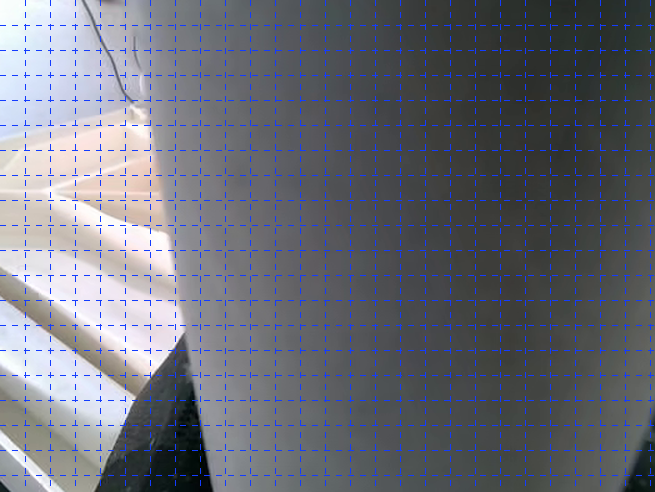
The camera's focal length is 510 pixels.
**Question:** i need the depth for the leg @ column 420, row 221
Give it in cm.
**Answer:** approx. 5.3 cm

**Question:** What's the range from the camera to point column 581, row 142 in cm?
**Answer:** approx. 5.1 cm

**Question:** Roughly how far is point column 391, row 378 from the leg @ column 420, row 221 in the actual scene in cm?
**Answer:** approx. 1.8 cm

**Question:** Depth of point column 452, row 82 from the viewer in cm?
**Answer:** approx. 4.9 cm

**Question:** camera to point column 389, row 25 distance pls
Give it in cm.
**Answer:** approx. 5.0 cm

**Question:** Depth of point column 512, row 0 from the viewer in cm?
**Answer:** approx. 4.6 cm

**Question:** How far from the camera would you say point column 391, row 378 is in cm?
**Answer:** approx. 5.8 cm

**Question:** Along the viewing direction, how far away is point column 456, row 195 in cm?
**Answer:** approx. 5.1 cm

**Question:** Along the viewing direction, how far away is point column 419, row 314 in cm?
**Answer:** approx. 5.5 cm

